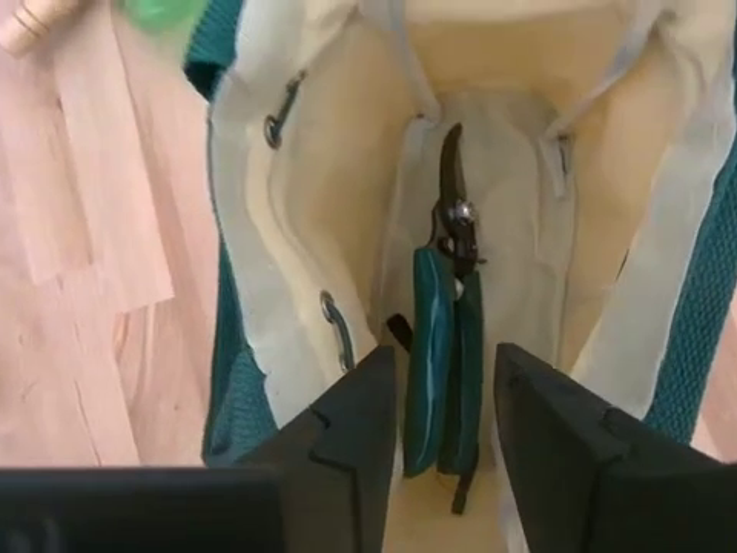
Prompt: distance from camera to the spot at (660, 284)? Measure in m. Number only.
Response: 0.108

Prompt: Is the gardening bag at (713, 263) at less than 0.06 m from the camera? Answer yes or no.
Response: No.

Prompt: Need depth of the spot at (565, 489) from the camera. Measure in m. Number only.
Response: 0.069

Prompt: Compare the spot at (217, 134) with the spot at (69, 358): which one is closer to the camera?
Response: spot at (217, 134)

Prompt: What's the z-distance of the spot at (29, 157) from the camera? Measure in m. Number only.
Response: 0.323

